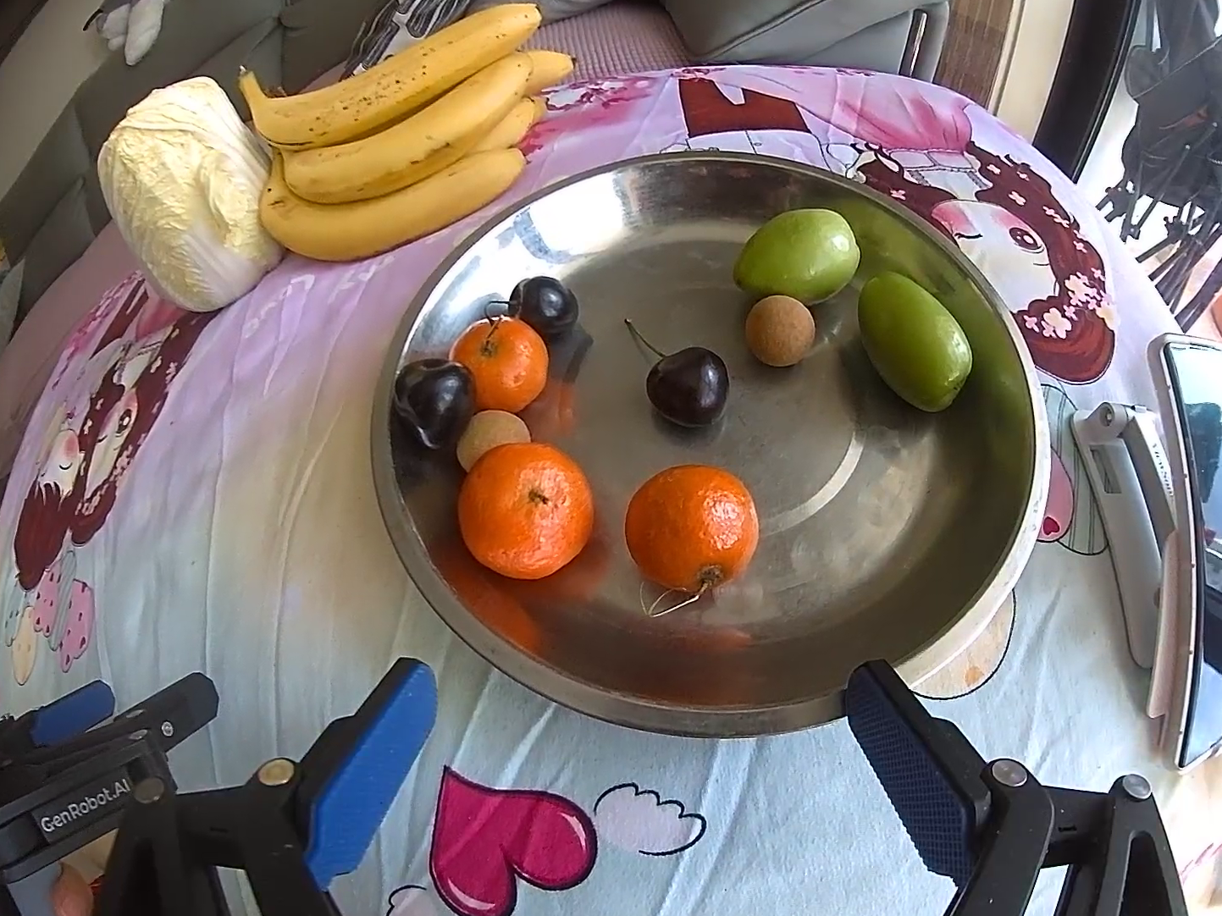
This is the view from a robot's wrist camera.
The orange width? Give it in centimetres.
4.0 centimeters

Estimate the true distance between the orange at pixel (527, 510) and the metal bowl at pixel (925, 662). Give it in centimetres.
11.2 centimeters

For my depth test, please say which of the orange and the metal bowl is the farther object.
the orange

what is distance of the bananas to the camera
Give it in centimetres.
20.6 centimeters

